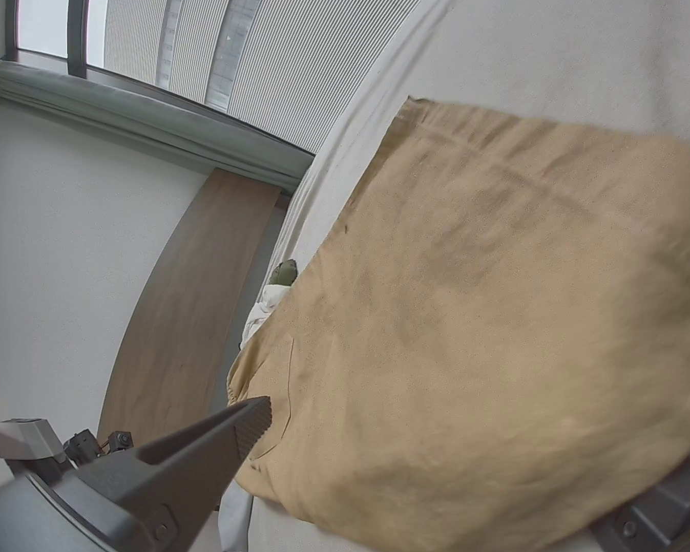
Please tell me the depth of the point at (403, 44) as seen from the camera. Around 38.4 centimetres.
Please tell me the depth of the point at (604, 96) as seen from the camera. Around 4.9 centimetres.
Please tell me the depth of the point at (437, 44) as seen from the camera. Around 21.5 centimetres.
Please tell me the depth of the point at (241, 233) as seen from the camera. Around 124.2 centimetres.
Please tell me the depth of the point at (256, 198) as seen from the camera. Around 135.6 centimetres.
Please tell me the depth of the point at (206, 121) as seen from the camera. Around 111.2 centimetres.
